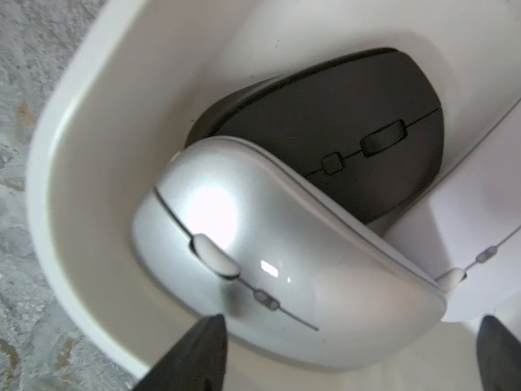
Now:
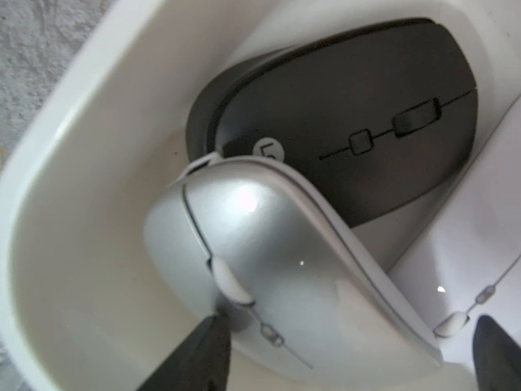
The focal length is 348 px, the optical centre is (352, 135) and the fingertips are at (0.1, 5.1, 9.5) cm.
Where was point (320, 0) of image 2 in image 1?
out of view
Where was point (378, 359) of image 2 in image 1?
[379, 313]
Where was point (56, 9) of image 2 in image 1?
out of view
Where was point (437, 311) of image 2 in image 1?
[437, 266]
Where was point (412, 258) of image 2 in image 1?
[409, 222]
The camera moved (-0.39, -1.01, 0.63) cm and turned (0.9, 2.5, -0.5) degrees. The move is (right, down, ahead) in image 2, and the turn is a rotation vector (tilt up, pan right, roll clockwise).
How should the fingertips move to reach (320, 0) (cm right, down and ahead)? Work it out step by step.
Match in image 1: out of view, so can't triangulate
Depth by eye: about 11.9 cm
Right of the camera: about -1.1 cm
Down from the camera: about -4.3 cm
Offset = (right, down, depth) - fingertips = (-1.1, -4.3, 11.9) - (0.1, 5.1, 9.5) = (-1.2, -9.4, 2.4) cm
Between the fingers? no
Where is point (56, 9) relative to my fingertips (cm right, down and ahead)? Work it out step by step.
Match in image 1: out of view, so can't triangulate
Depth by eye: about 12.1 cm
Right of the camera: about -10.3 cm
Down from the camera: about -4.1 cm
Offset = (right, down, depth) - fingertips = (-10.3, -4.1, 12.1) - (0.1, 5.1, 9.5) = (-10.4, -9.2, 2.6) cm
Between the fingers? no
